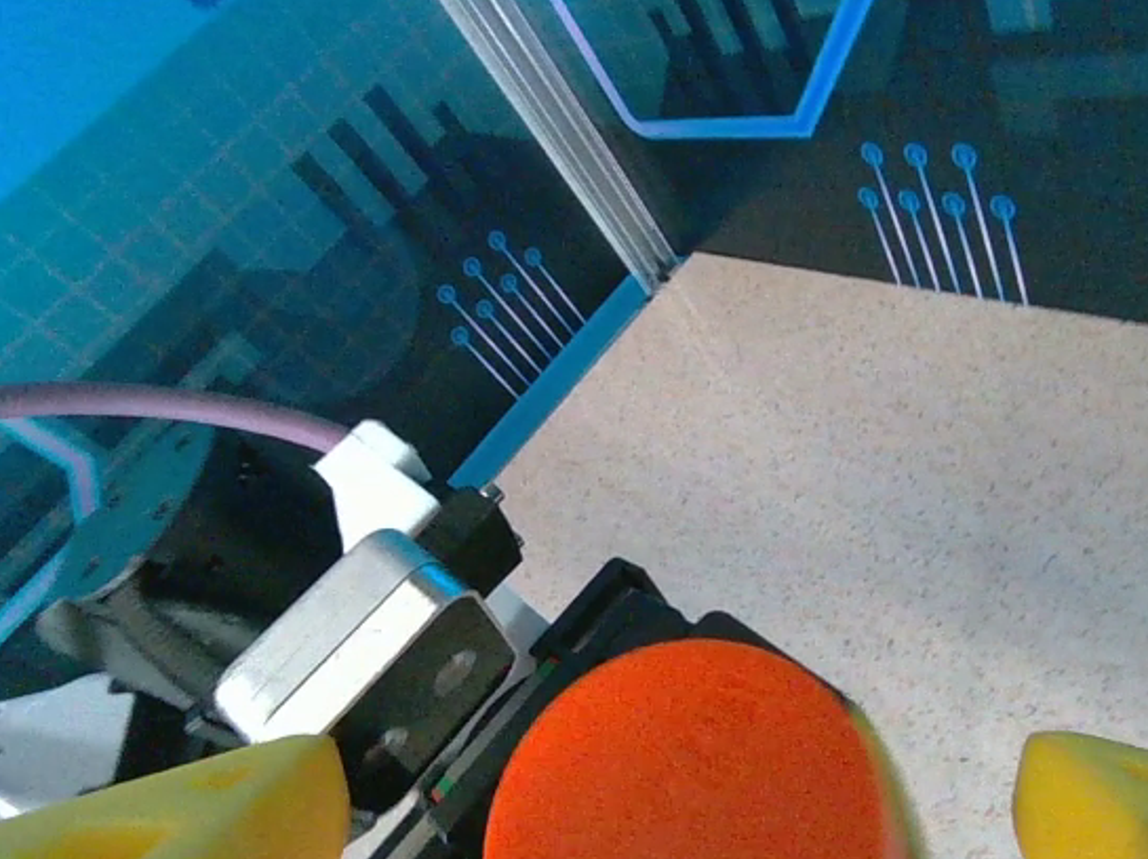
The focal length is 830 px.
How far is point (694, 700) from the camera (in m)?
0.10
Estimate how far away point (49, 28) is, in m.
0.56
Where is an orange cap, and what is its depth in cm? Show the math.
Pixel: (689, 813)
Endpoints: (493, 803), (885, 803)
Size in pixels = 885 - 493 = 392 px
Physical size ~ 4.7 cm
Depth = focal length * physical size / size in pixels = 830 * 4.7 / 392 = 10.0 cm
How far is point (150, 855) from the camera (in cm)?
6.5
